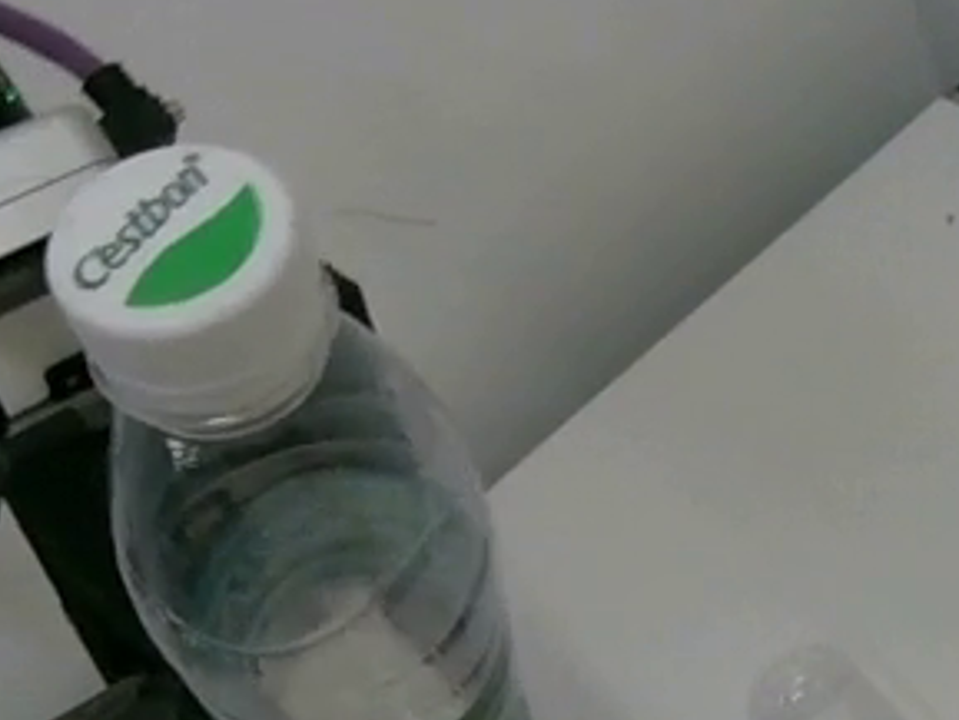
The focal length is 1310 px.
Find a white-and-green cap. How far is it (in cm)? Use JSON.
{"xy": [184, 267], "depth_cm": 16.3}
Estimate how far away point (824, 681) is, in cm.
72.0
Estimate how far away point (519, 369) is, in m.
1.026
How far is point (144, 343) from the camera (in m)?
0.162
